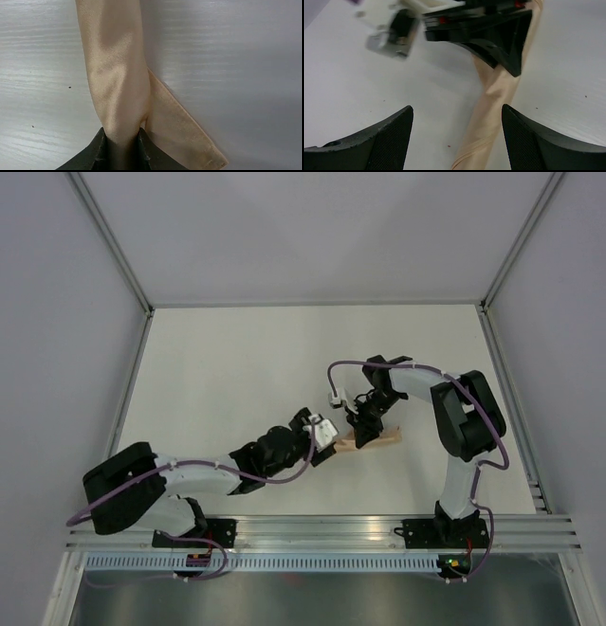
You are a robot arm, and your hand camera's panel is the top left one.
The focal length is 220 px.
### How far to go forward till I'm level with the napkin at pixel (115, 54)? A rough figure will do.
about 2 centimetres

